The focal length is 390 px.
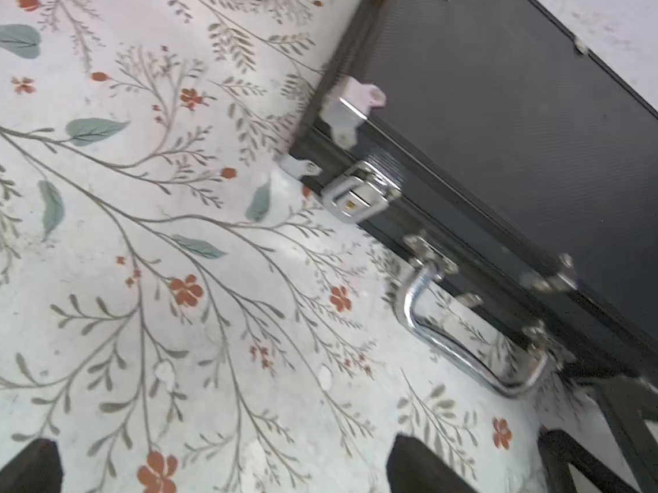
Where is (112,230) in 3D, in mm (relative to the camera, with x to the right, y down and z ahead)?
(-101, -7, 162)

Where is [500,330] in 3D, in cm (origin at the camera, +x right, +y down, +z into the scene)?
(10.4, 5.0, 28.3)

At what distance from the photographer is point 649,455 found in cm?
20.2

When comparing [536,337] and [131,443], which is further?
[536,337]

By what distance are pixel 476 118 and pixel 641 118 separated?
176 millimetres

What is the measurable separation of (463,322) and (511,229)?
0.237 feet

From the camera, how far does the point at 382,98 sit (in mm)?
195

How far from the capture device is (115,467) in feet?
0.459

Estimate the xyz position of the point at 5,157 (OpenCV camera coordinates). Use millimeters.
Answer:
(-144, -38, 144)

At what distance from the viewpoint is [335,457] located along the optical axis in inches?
7.66

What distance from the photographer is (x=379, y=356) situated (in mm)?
227

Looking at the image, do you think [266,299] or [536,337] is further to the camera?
[536,337]

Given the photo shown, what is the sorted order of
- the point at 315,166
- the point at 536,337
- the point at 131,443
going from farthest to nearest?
the point at 536,337, the point at 315,166, the point at 131,443

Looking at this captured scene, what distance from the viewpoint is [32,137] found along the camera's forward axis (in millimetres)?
153

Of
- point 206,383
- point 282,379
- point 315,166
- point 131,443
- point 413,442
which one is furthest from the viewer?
point 315,166

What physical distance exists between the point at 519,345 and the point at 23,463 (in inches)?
11.20

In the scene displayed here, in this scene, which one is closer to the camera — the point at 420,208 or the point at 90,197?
the point at 90,197

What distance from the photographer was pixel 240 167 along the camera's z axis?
0.692ft

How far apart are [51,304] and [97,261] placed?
0.084 feet

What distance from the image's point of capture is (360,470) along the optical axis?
200 mm

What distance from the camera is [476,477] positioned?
0.780 feet

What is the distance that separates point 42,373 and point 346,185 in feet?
0.532

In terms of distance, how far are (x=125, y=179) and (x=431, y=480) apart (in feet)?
0.541
